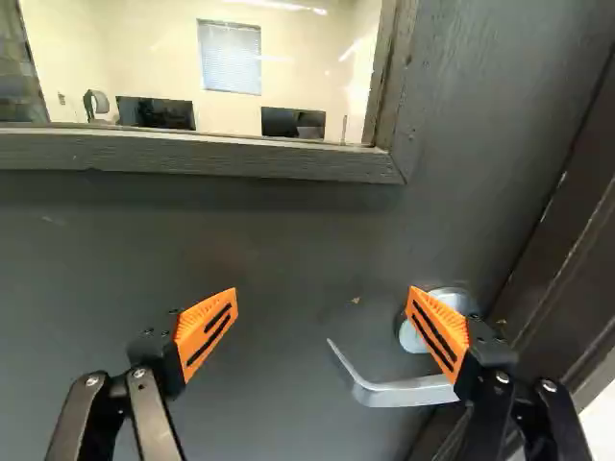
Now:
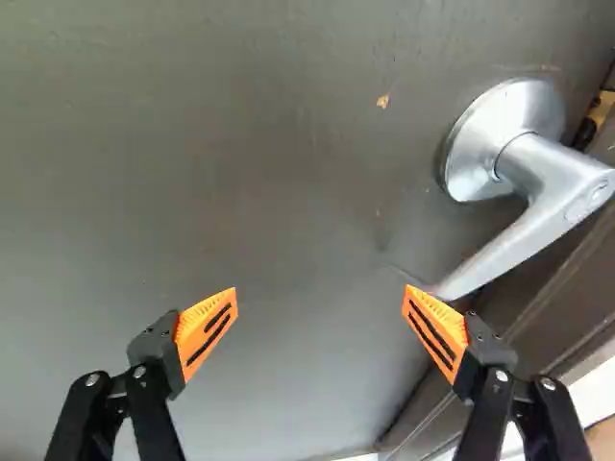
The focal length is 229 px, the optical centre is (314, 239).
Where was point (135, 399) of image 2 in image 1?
on the gripper
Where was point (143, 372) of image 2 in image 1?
on the gripper
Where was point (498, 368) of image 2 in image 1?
on the gripper
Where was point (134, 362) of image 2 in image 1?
on the gripper
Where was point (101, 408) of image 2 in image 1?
on the gripper
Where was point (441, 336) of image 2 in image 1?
on the gripper
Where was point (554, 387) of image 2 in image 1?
on the gripper
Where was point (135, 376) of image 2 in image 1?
on the gripper
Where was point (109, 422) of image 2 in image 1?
on the gripper
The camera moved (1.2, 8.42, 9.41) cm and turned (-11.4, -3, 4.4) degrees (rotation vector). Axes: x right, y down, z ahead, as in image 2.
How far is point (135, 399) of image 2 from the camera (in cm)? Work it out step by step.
Match in image 1: it moves with the camera, so can't triangulate
Depth: about 9.2 cm
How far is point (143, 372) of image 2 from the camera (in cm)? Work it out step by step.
Match in image 1: it moves with the camera, so can't triangulate
Depth: about 9.9 cm
